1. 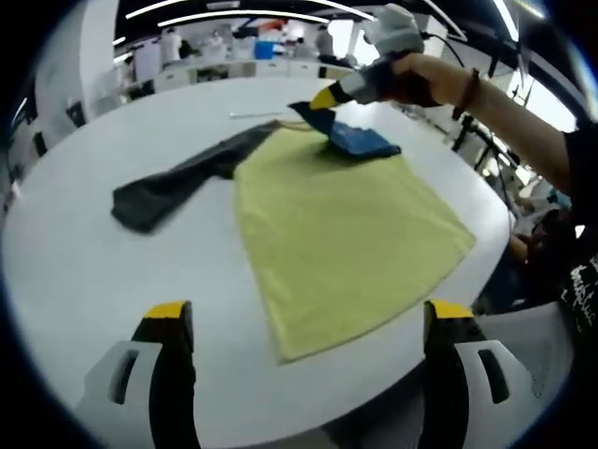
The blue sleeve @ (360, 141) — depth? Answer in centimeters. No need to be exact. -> approximately 40 cm
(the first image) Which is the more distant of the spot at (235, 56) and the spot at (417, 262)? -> the spot at (235, 56)
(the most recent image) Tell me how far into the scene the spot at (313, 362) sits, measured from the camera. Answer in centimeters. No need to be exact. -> approximately 14 cm
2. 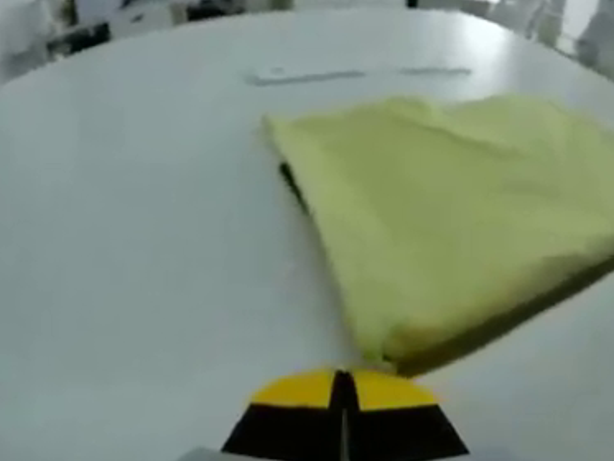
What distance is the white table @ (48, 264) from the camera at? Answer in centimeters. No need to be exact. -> approximately 17 cm
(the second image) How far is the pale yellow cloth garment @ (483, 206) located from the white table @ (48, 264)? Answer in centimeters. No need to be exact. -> approximately 27 cm
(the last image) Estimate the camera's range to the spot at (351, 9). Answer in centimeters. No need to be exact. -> approximately 79 cm
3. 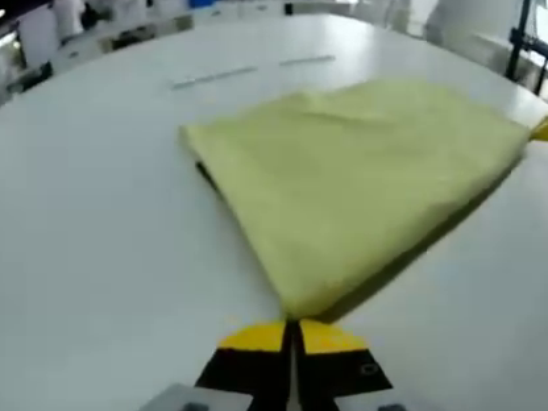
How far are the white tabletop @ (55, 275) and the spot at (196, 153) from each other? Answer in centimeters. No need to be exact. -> approximately 15 cm
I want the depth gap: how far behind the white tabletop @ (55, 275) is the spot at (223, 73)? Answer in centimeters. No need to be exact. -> approximately 24 cm
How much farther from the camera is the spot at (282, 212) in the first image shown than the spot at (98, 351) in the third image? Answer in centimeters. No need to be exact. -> 13 cm
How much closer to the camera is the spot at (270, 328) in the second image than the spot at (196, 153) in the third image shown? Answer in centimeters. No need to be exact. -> 8 cm
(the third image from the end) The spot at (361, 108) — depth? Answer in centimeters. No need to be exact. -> approximately 63 cm
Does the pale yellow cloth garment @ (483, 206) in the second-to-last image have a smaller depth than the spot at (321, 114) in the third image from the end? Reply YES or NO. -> YES
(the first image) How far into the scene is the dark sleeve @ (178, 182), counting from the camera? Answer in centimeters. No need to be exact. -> approximately 24 cm
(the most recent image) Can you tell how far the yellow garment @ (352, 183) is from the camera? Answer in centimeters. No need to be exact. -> approximately 18 cm
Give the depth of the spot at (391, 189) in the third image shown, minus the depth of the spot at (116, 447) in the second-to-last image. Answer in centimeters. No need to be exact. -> 7 cm
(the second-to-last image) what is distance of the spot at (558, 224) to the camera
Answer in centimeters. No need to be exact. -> approximately 18 cm
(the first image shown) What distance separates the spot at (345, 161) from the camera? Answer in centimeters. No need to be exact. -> approximately 34 cm
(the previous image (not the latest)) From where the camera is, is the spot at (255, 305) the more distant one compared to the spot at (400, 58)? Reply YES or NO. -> NO
